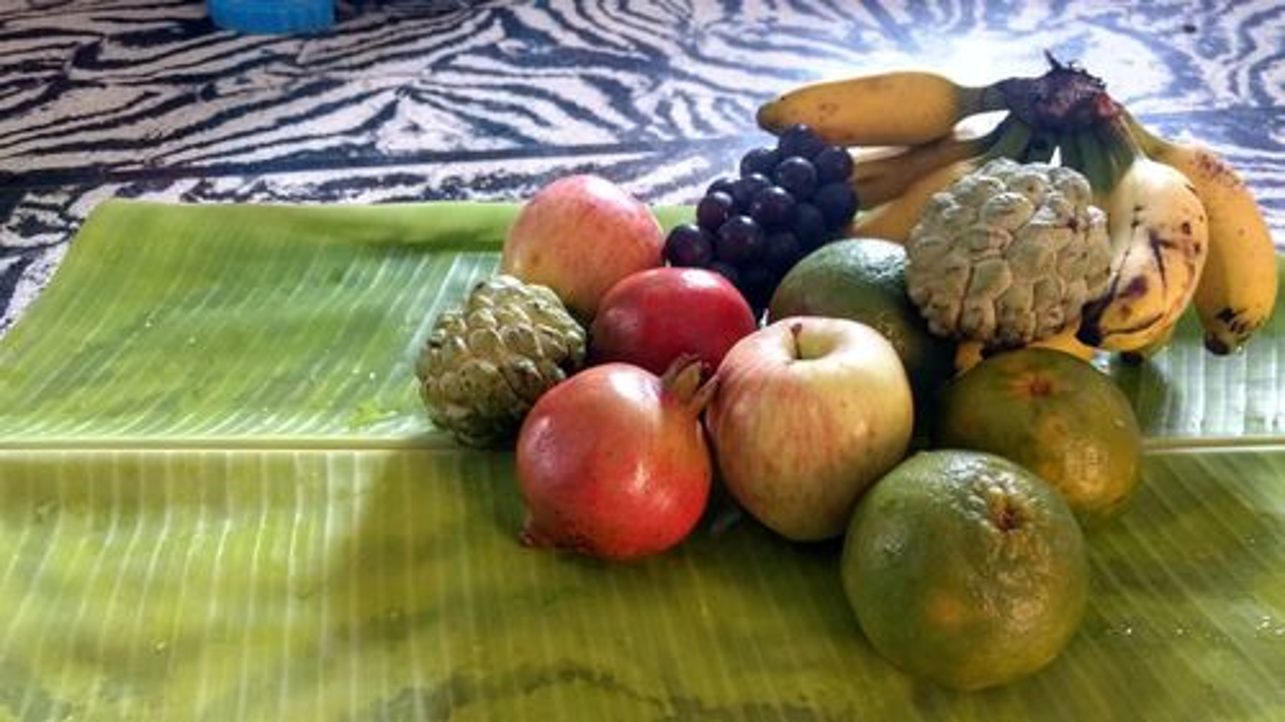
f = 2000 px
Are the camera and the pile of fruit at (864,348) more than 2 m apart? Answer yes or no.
no
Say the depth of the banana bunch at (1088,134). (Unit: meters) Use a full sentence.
Measured from the camera, the banana bunch at (1088,134) is 0.821 m away.
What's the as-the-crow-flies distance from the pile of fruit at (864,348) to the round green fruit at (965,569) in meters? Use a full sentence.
A string stretched from the pile of fruit at (864,348) to the round green fruit at (965,569) would measure 0.096 m.
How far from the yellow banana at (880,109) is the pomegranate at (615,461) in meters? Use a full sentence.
In the real scene, the pomegranate at (615,461) and the yellow banana at (880,109) are separated by 0.261 m, point to point.
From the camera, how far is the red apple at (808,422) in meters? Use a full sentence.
From the lens, the red apple at (808,422) is about 0.680 m away.
